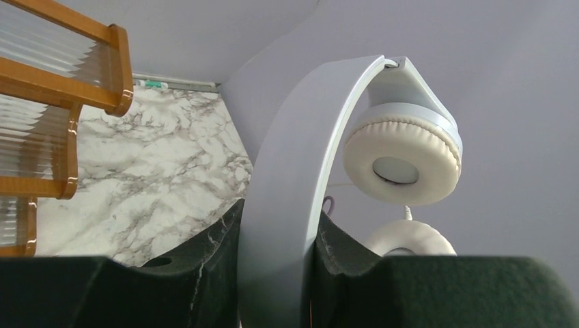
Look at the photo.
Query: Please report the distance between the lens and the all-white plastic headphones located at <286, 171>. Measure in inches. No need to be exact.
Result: 4in
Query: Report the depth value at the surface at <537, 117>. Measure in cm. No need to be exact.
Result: 61cm
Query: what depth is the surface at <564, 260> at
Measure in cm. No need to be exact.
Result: 64cm
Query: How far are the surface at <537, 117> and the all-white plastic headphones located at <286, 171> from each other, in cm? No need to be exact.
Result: 73cm
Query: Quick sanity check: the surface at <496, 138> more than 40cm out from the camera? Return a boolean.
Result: True
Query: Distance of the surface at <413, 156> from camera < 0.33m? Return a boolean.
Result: True
